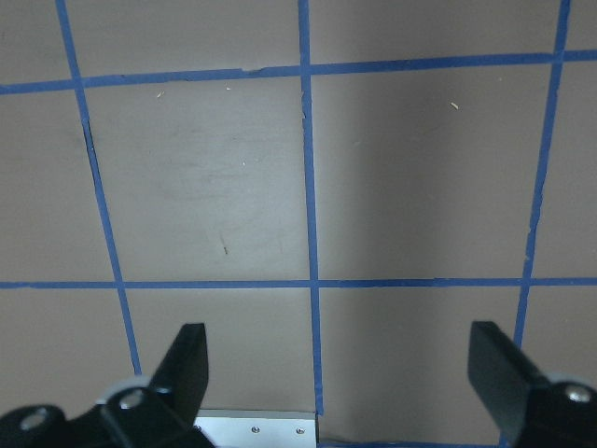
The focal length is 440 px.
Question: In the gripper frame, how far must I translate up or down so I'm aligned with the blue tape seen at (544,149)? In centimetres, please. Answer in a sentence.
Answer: For the arm to point straight at the blue tape seen at (544,149), its up/down shift in the tool frame is 5.2 centimetres up.

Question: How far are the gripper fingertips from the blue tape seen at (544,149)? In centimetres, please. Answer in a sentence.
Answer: The blue tape seen at (544,149) lies roughly 38.2 centimetres from the fingertips.

